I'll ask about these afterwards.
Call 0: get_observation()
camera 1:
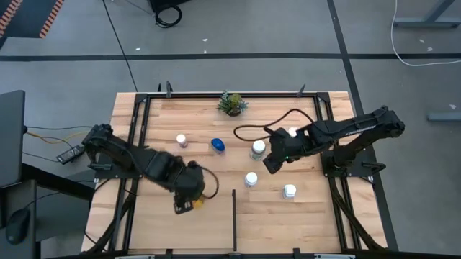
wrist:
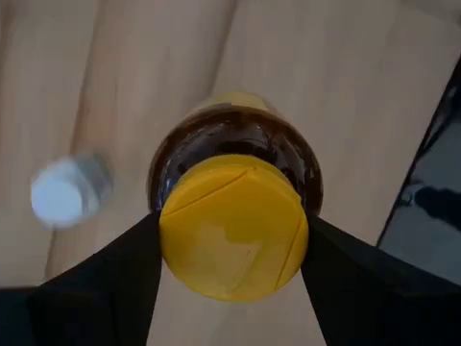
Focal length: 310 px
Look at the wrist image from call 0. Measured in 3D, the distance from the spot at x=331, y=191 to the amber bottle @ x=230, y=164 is 23.3 centimetres.
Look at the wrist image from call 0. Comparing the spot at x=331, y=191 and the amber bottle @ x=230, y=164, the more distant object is the spot at x=331, y=191.
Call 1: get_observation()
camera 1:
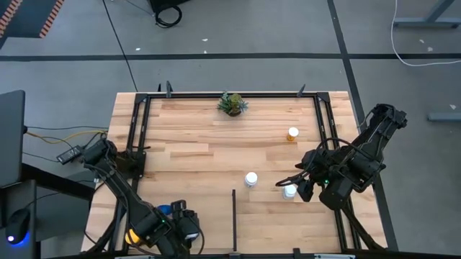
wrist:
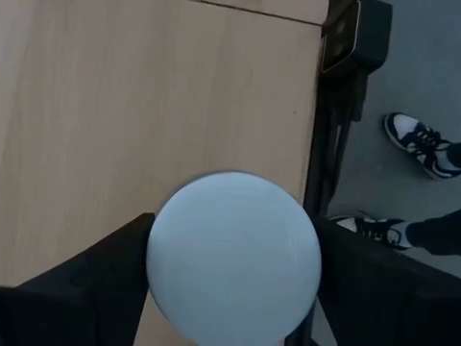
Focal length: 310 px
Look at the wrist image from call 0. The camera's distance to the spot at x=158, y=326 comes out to 30.4 centimetres.
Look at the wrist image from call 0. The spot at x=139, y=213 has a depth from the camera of 32.2 centimetres.
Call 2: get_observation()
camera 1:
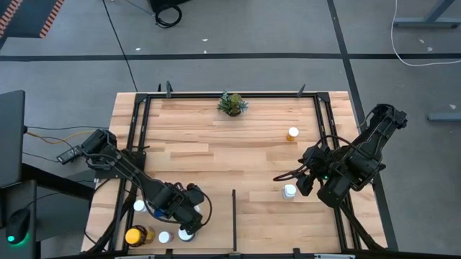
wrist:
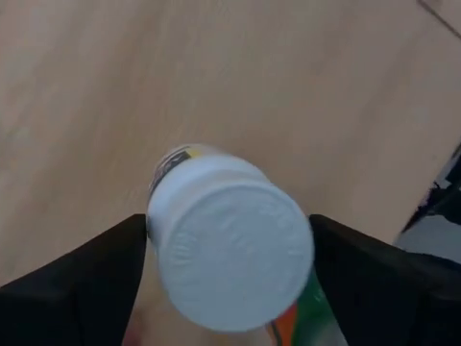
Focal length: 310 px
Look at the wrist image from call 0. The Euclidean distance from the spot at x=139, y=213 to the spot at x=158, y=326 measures 11.4 centimetres.
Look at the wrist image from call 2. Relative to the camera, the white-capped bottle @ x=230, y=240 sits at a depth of 8.2 centimetres.
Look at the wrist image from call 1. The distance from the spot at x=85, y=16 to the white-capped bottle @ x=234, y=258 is 20.1 centimetres.
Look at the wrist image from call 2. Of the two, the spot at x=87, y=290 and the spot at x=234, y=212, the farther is the spot at x=234, y=212.
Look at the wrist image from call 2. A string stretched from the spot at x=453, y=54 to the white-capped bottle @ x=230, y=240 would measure 19.9 centimetres.
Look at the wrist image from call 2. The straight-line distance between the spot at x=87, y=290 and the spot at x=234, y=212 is 3.9 centimetres.
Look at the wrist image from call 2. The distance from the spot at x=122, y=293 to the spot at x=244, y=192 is 4.1 centimetres.
